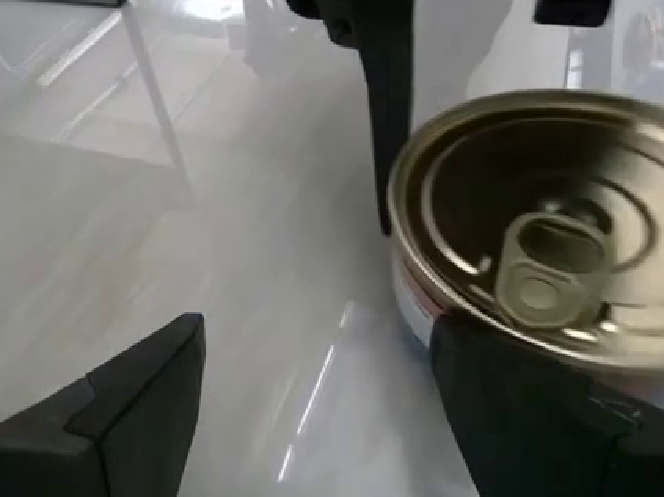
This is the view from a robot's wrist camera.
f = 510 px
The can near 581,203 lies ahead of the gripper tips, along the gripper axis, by 0.020 meters.
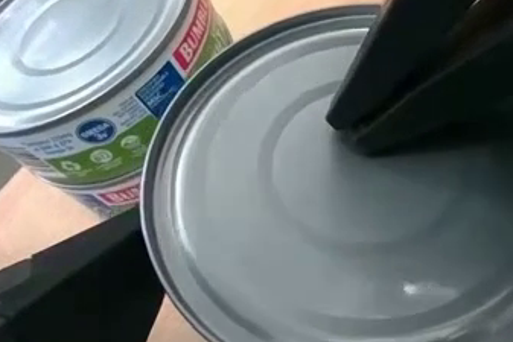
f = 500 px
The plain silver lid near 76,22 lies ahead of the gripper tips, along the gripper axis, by 0.060 meters.
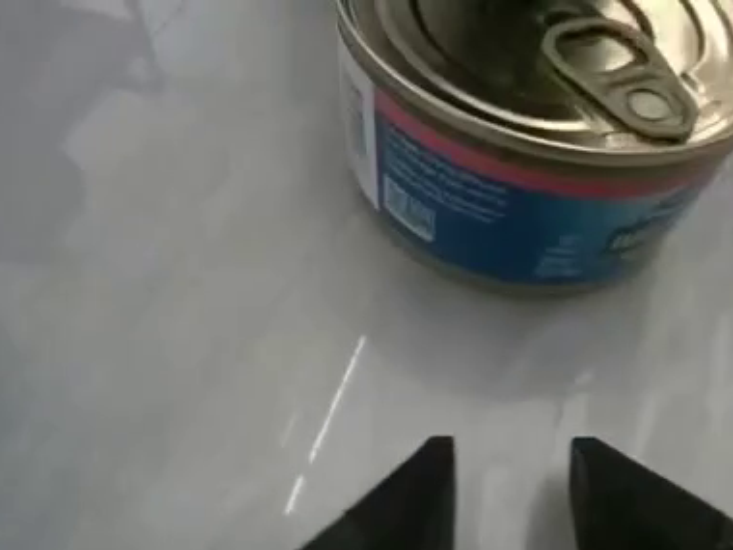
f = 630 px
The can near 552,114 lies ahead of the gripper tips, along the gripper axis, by 0.007 meters.
